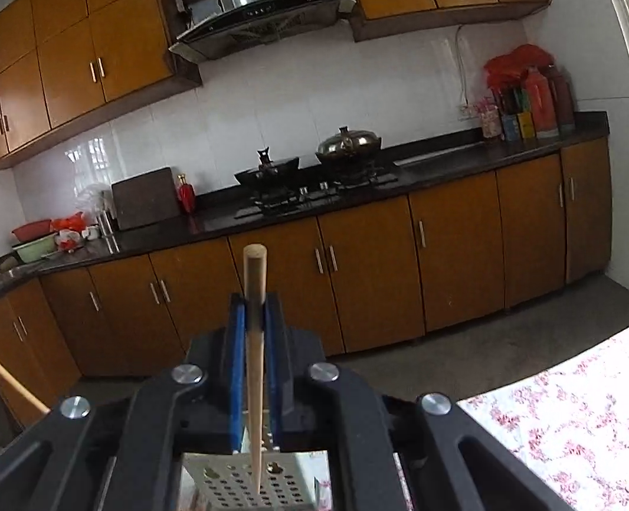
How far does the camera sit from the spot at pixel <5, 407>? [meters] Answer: 1.116
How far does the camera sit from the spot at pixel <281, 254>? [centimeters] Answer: 146.9
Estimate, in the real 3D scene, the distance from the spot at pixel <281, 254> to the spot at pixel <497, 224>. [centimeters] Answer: 93.8
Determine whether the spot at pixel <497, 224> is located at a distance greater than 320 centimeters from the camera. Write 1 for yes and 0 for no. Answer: 0
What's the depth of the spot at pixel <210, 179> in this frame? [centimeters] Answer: 192.7
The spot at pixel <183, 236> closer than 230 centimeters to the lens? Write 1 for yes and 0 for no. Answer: 1
